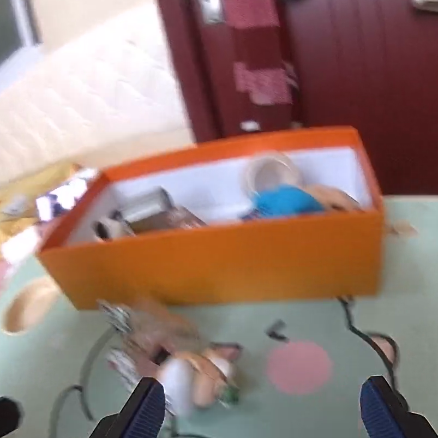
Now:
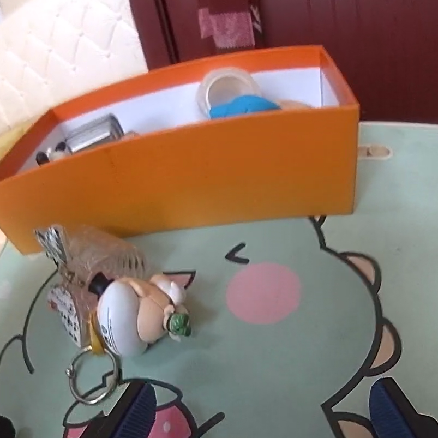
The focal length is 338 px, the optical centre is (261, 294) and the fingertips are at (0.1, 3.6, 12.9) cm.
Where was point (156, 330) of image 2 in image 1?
[208, 398]
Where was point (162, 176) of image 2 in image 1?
[214, 263]
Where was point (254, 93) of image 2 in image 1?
[294, 181]
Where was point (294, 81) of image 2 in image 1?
[329, 162]
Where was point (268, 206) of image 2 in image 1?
[304, 290]
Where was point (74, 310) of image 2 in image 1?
[134, 373]
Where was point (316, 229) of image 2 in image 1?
[346, 311]
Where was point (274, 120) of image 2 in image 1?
[312, 224]
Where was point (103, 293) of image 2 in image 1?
[163, 364]
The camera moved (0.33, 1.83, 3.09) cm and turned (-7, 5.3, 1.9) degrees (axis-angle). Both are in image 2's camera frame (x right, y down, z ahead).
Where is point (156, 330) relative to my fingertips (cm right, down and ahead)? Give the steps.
Same point in image 1: (208, 398)
Lens distortion: too large to triangulate
Estimated depth ≈ 13.2 cm
Right of the camera ≈ -4.3 cm
Down from the camera ≈ 1.5 cm
From the fingertips = (right, down, depth) - fingertips = (-4.3, 1.5, 13.2) - (0.1, 3.6, 12.9) = (-4.4, -2.1, 0.3) cm
Between the fingers? no
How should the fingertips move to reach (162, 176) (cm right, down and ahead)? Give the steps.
Same point in image 1: (214, 263)
Lens distortion: too large to triangulate
Estimated depth ≈ 15.9 cm
Right of the camera ≈ -5.0 cm
Down from the camera ≈ -6.0 cm
From the fingertips = (right, down, depth) - fingertips = (-5.0, -6.0, 15.9) - (0.1, 3.6, 12.9) = (-5.1, -9.6, 3.0) cm
Between the fingers? no
